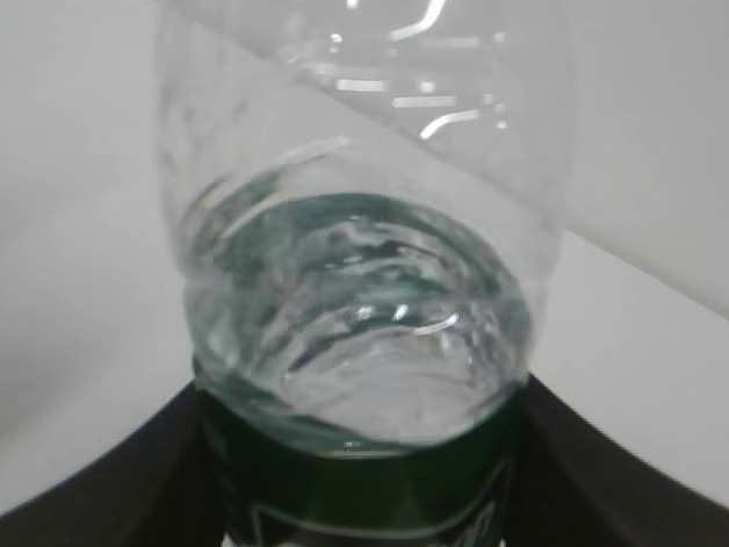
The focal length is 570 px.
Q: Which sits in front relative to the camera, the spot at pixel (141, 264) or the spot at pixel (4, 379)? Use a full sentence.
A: Comparing the spot at pixel (141, 264) with the spot at pixel (4, 379), the nearer to the camera is the spot at pixel (4, 379).
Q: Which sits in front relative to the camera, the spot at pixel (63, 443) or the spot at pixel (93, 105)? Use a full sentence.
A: Comparing the spot at pixel (63, 443) with the spot at pixel (93, 105), the nearer to the camera is the spot at pixel (63, 443).
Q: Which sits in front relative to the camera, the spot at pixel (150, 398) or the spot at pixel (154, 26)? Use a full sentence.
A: Comparing the spot at pixel (150, 398) with the spot at pixel (154, 26), the nearer to the camera is the spot at pixel (150, 398).
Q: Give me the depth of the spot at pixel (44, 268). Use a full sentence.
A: The camera sees the spot at pixel (44, 268) at a depth of 29.0 centimetres.
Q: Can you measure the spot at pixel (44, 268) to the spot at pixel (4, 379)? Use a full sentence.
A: Taking depth into account, the spot at pixel (44, 268) and the spot at pixel (4, 379) are 6.8 centimetres apart.
